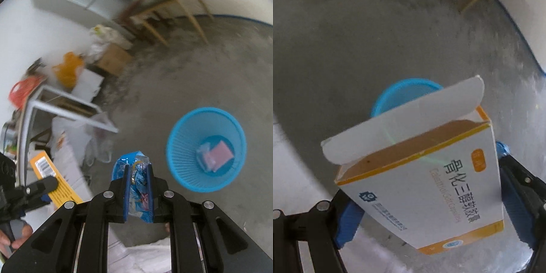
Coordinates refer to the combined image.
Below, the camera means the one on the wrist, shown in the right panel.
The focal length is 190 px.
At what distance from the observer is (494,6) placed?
0.876 metres

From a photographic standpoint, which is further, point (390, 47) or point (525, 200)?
point (390, 47)

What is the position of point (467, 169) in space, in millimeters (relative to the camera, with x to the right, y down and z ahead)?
(26, 15, 80)

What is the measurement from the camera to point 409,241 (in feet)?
0.388

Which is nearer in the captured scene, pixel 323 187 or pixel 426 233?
pixel 426 233

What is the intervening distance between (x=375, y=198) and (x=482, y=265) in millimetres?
1007

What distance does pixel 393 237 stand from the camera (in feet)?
2.078

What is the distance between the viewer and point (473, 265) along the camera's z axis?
0.731m

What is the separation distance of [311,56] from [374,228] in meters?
0.668

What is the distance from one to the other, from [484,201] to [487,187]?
0.012m

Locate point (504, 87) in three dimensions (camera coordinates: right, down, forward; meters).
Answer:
(0.487, -0.251, 0.836)

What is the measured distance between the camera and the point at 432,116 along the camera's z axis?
7.0 cm

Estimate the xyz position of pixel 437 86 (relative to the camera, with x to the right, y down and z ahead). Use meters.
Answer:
(0.072, -0.131, 0.471)

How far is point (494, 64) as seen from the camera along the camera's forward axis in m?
0.826

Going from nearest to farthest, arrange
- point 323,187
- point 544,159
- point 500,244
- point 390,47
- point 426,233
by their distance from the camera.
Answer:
point 426,233, point 323,187, point 390,47, point 500,244, point 544,159

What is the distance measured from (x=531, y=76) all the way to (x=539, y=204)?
3.865ft

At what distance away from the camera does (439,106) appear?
0.221ft

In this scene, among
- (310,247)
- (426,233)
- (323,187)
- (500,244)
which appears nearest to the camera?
(310,247)

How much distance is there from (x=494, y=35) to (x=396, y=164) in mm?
1078

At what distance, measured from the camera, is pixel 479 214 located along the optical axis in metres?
0.103

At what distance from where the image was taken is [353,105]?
2.026 feet

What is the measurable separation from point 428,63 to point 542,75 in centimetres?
87.3

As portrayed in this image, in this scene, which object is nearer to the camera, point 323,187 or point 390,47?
point 323,187
